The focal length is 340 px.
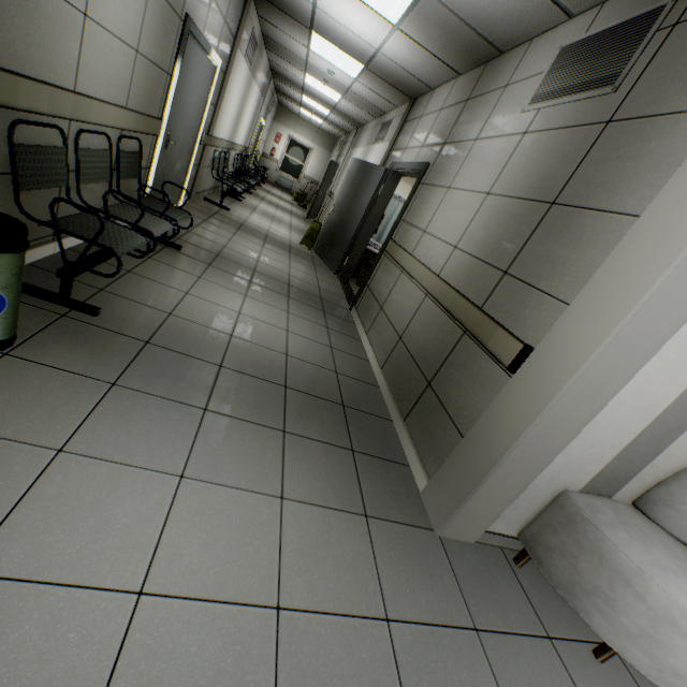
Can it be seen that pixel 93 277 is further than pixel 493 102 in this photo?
No

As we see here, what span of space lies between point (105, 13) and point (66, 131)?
83cm

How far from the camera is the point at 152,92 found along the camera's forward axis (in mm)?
3398

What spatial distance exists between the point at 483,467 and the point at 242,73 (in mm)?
8096

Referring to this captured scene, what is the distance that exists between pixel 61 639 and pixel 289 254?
5929 mm

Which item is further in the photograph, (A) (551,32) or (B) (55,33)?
(A) (551,32)

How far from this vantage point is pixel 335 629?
4.48 ft

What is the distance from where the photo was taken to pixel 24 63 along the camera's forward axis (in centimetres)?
185

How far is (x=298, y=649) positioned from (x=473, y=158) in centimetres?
385

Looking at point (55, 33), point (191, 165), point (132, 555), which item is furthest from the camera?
point (191, 165)

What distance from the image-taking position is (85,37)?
2213mm

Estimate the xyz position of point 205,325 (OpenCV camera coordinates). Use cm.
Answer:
(-115, -15, 287)

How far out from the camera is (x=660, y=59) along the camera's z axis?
5.97 ft

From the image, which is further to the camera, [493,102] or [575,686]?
[493,102]

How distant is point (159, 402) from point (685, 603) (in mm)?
2773

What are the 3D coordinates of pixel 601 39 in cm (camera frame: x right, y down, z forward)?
(171, -201, 227)

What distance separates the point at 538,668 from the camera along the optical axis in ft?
5.33

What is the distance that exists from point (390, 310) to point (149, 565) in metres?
3.12

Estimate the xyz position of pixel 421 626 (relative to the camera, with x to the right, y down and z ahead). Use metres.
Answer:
(0.35, 1.26, 1.54)

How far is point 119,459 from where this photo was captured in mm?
1548

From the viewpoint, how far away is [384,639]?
4.66 feet

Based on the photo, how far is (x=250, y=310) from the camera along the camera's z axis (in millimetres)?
3529

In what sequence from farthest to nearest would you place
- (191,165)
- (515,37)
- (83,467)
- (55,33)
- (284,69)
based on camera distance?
(284,69) → (191,165) → (515,37) → (55,33) → (83,467)
